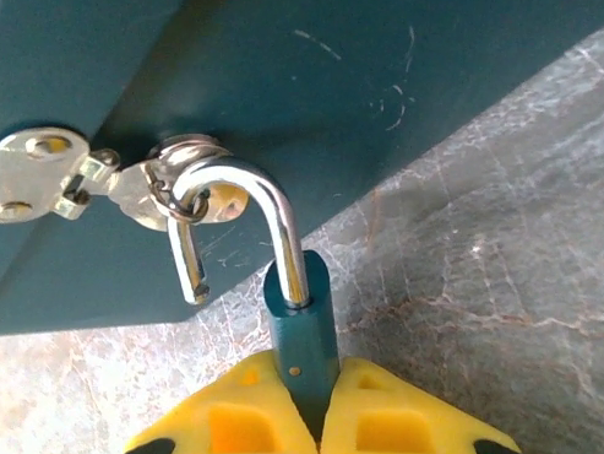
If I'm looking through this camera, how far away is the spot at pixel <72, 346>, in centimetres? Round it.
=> 23cm
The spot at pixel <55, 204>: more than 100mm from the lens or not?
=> nope
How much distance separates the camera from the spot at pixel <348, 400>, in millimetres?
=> 75mm
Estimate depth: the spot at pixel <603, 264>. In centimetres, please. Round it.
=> 7cm
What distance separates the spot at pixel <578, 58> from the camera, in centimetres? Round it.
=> 7cm
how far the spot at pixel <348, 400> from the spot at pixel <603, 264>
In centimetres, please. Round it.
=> 4cm
